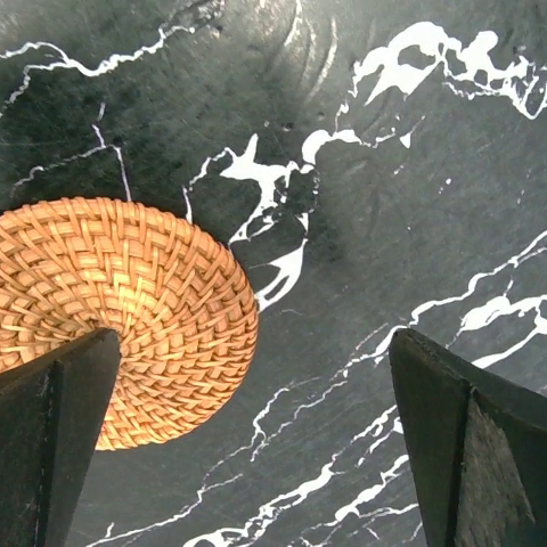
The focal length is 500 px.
In the photo, the wicker coaster at [78, 264] is found to the left of the gripper.
To be level with the wicker coaster at [78, 264], the gripper must still advance 1.1 cm.
